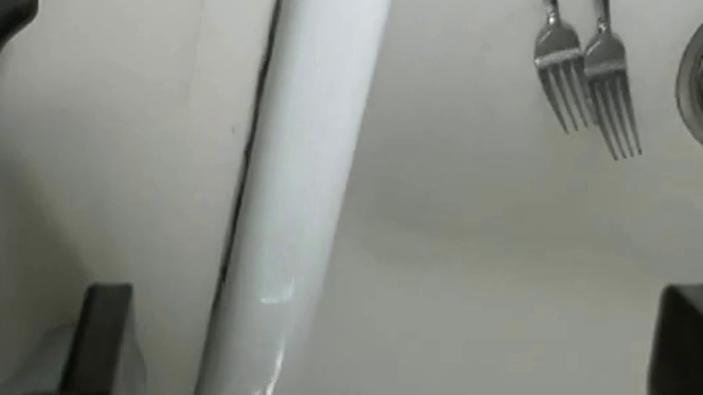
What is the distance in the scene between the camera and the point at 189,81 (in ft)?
1.377

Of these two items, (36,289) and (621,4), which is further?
(621,4)

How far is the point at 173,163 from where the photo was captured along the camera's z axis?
1.412ft

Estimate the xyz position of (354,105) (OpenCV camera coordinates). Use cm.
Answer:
(0.0, -4.0, 42.1)

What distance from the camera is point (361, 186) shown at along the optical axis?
2.038 ft

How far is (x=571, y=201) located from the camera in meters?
0.644

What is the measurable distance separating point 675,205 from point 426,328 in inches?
6.96

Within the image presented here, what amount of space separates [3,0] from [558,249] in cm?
40.0

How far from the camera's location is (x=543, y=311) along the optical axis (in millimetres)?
658

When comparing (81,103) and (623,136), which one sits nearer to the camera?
(81,103)

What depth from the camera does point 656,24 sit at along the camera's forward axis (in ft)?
2.033

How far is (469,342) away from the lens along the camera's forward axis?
25.61 inches

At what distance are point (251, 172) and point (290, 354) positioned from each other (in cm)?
8.9

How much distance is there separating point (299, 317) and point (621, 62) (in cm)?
29.0

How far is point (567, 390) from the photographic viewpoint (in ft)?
2.170

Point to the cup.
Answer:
(32, 373)

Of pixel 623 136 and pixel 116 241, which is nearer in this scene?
pixel 116 241

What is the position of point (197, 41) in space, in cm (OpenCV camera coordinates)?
(-6.7, -6.8, 41.5)
